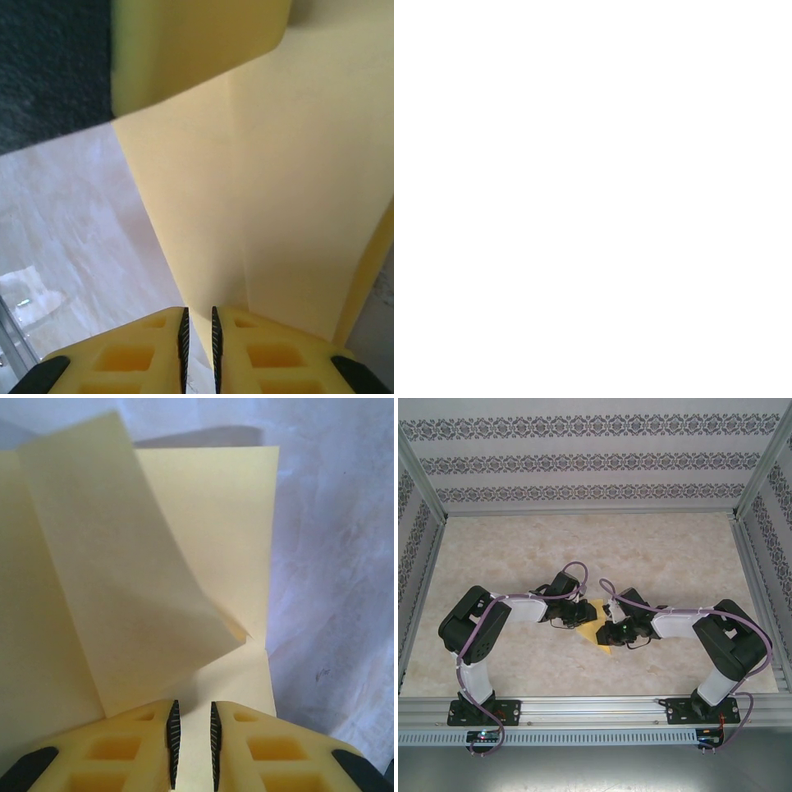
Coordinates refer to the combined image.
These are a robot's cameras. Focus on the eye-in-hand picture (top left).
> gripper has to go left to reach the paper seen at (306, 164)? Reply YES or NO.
NO
